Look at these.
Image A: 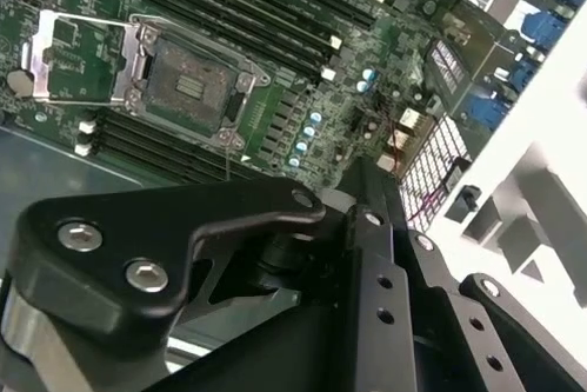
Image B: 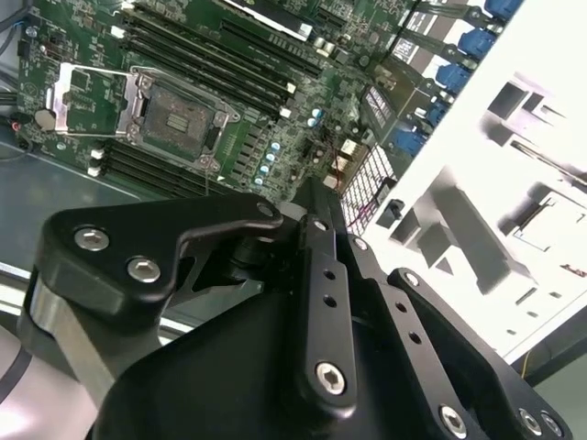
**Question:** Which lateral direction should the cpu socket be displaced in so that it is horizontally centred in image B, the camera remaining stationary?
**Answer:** right

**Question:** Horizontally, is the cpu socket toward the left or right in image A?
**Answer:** left

